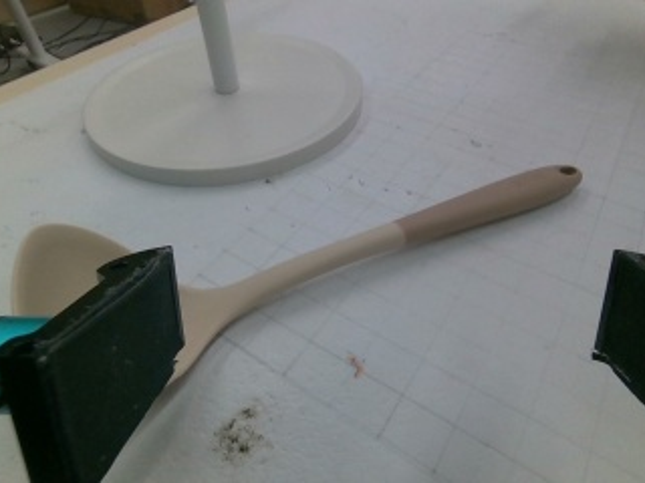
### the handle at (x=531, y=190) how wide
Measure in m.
I'd put it at 0.022 metres.

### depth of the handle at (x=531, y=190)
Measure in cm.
Roughly 25.4 centimetres.

